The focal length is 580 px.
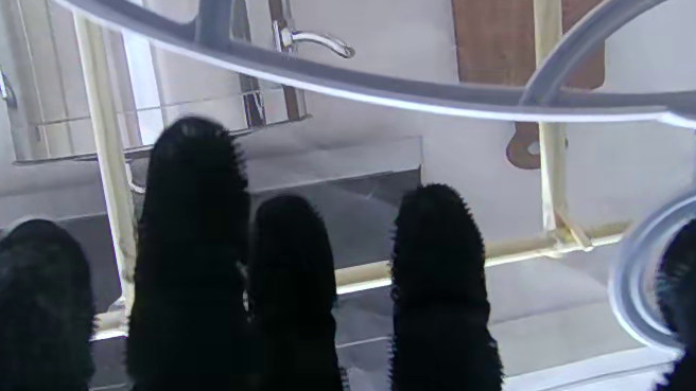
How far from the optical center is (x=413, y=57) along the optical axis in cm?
56.4

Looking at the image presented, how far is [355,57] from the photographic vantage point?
55.5 cm

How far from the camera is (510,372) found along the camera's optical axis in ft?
2.11

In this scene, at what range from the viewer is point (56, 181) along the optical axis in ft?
1.77

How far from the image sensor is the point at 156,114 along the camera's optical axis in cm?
54.2

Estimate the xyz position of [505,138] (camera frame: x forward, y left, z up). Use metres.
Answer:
(0.597, -0.158, 0.057)

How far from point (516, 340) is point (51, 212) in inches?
19.62

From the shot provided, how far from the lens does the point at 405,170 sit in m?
0.58

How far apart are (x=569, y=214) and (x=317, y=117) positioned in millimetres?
256

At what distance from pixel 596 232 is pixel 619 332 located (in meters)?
0.33

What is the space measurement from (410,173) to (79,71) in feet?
1.08

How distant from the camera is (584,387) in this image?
665mm

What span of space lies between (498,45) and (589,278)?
0.27 m

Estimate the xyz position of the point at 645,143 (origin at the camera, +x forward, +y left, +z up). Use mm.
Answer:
(633, -313, 54)

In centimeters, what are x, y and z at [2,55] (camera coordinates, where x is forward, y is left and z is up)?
(51.9, 31.7, 12.8)

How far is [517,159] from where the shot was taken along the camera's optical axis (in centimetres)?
60.2

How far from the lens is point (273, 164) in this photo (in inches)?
21.82

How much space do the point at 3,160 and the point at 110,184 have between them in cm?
26.1
